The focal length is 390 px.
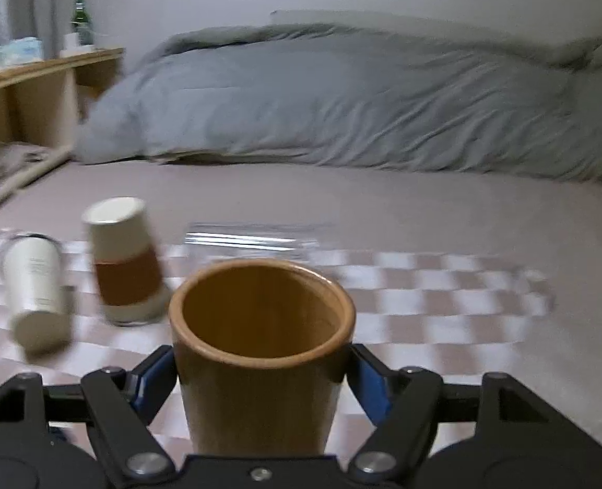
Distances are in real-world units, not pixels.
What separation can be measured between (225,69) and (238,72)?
45mm

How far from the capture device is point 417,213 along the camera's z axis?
721 mm

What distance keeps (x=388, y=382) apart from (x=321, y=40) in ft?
3.910

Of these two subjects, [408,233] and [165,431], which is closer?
[165,431]

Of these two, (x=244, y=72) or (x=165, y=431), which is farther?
(x=244, y=72)

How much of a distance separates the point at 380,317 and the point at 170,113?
2.694 ft

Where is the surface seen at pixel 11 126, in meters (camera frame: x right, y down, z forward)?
(-0.940, -0.402, 0.979)

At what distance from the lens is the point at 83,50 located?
1042 millimetres

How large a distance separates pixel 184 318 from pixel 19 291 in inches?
10.85

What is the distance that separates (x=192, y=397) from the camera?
0.116 m

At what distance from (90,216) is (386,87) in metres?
0.864

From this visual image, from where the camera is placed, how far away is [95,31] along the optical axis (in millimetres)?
1175

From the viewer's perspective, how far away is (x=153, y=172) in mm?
917

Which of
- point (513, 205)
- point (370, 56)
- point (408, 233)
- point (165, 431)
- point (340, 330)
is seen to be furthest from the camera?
point (370, 56)

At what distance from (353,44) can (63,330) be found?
1096 mm

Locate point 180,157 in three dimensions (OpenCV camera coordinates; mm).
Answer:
(-311, -230, 965)

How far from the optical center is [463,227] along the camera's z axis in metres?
0.675

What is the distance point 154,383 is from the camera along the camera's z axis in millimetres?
103

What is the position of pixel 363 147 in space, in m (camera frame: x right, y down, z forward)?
(0.158, -0.240, 0.942)

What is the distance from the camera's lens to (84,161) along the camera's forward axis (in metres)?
0.947

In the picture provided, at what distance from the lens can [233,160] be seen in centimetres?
96.7

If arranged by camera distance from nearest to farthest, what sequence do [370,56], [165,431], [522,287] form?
[165,431] < [522,287] < [370,56]
